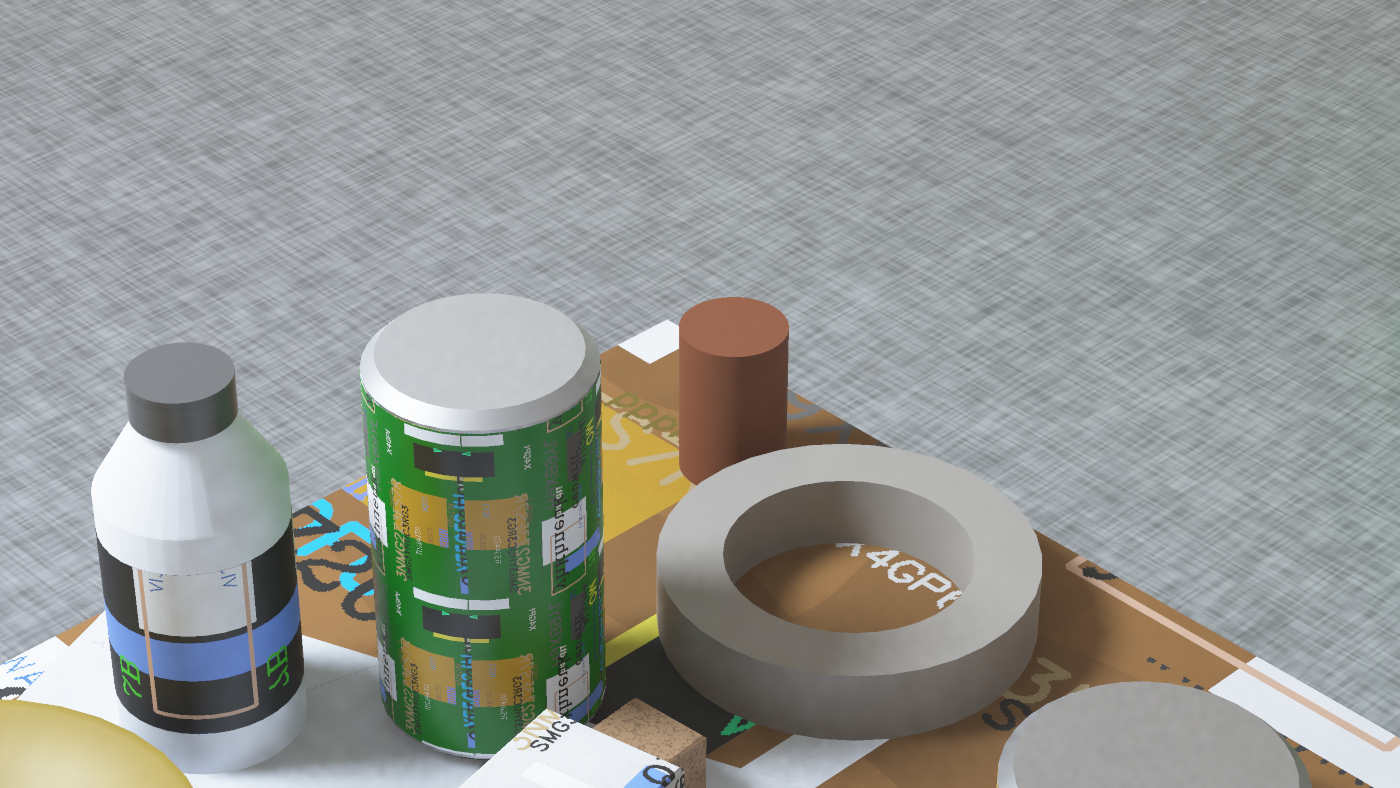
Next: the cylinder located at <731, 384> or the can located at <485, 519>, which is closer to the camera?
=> The can is the nearer one.
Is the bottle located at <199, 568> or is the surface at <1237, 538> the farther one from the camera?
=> The surface at <1237, 538> is further away.
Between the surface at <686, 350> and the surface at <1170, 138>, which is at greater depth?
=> Probably the surface at <1170, 138>.
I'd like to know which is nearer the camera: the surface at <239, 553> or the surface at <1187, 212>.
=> Closer: the surface at <239, 553>
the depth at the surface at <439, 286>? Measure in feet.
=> It's about 8.3 feet away.
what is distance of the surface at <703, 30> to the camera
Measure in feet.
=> Roughly 9.5 feet.
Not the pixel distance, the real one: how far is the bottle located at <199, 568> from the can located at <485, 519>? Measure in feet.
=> Around 0.3 feet, point to point.
